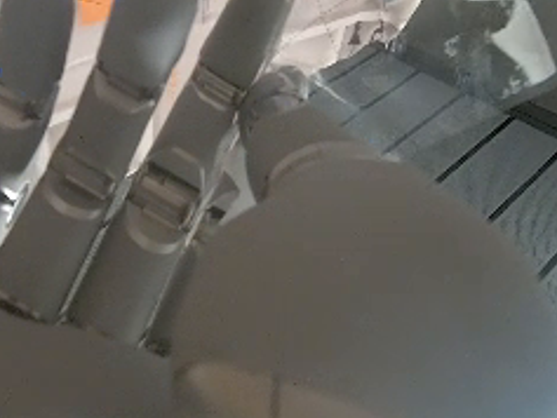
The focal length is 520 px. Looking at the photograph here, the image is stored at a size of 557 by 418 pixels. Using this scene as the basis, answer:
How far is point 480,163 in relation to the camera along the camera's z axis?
7.123ft

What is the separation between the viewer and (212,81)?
0.416 ft

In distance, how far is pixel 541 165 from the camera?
2.188 meters

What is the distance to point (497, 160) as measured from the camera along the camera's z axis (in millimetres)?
2190

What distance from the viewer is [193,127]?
12.5cm
